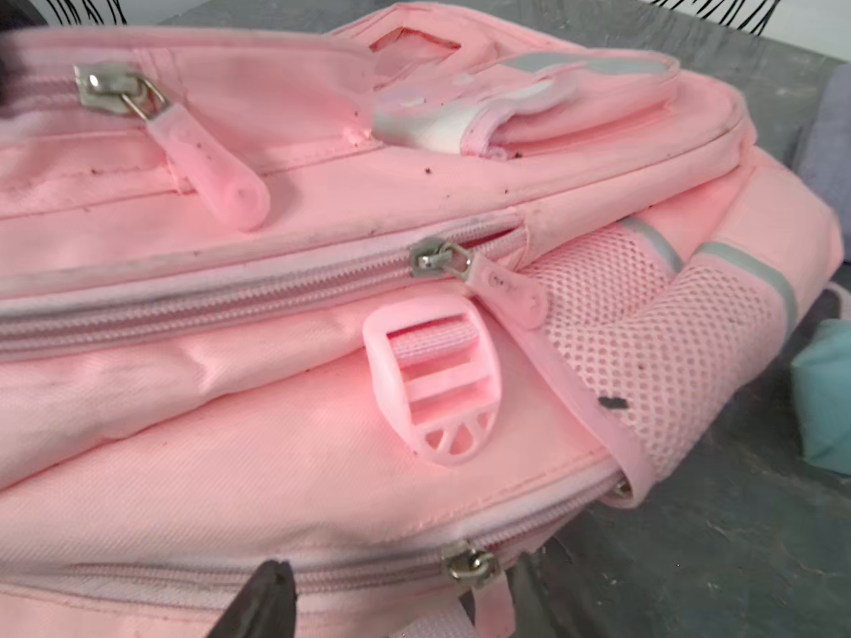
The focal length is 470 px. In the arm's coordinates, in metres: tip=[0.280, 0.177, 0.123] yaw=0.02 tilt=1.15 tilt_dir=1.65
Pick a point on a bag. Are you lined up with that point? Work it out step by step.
Bag: at (65, 411)
Where the gripper would land if it went straight down: (411, 604)
Gap right in the image ≈ -0.065 m
Gap up in the image ≈ 0.026 m
Image right, in the arm's axes = (cos(yaw), sin(yaw)) = (cos(0.02), sin(0.02)) = (1.000, 0.020)
Image up, in the arm's axes = (-sin(yaw), cos(yaw)) = (-0.020, 1.000)
Move = gap right * image right + gap up * image up = -0.065 * (1.000, 0.020) + 0.026 * (-0.020, 1.000) = (-0.066, 0.025) m
New position = tip + move = (0.280, 0.177) + (-0.066, 0.025) = (0.214, 0.202) m
Distance to move = sqrt((-0.066)^2 + 0.025^2) = 0.071 m
Lined up (within 0.02 m)? 0.071 >= 0.02, so no
